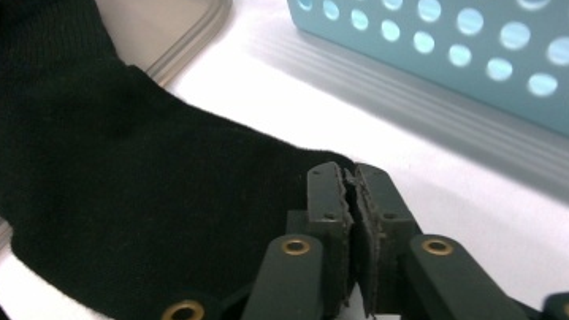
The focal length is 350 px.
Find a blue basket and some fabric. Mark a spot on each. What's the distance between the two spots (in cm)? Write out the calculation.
Blue basket: at (536, 45), depth ≈ 10.9 cm
Fabric: at (143, 192), depth ≈ 12.9 cm
Difference across the image ≈ 14.3 cm
Depth difference = 12.9 − 10.9 = 2.0 cm
Straight-line distance = √(difference across the image² + depth difference²) = √(14.3² + 2.0²) = 14.4 cm
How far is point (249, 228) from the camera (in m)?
0.113
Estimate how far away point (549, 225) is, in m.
0.117
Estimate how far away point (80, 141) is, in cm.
15.3
